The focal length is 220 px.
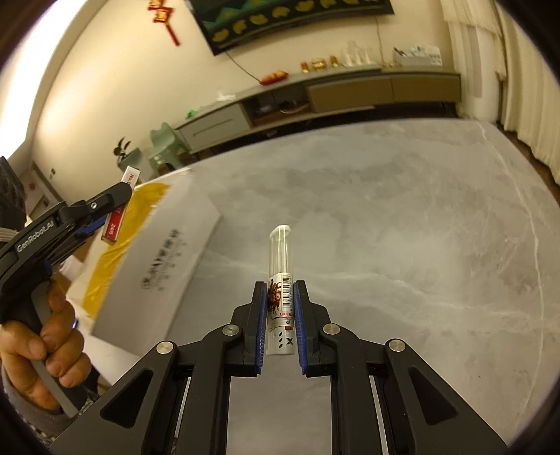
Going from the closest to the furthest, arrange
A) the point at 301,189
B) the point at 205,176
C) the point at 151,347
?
1. the point at 151,347
2. the point at 301,189
3. the point at 205,176

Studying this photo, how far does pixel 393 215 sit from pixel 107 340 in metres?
0.42

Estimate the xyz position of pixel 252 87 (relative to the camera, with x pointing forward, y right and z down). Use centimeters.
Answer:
(150.8, -21.0, -120.8)

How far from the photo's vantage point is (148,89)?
150.3 cm

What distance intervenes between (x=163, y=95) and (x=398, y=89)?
201.0cm

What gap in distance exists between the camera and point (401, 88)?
101.0cm

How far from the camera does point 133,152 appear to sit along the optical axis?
1.88 m

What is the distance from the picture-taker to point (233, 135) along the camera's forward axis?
157.5 centimetres

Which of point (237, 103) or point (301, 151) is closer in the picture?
point (301, 151)

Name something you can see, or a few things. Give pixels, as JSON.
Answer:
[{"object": "clear-capped tube", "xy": [280, 265]}]

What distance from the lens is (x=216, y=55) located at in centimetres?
121.7

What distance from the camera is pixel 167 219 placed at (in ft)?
0.97

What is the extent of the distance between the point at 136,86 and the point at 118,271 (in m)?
2.31

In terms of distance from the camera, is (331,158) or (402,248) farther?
(331,158)

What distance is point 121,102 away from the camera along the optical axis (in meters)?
1.58

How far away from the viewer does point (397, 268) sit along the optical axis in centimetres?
23.1

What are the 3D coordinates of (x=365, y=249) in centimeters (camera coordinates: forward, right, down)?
(26.6, 11.6, 2.2)

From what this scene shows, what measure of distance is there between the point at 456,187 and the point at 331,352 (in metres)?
0.36
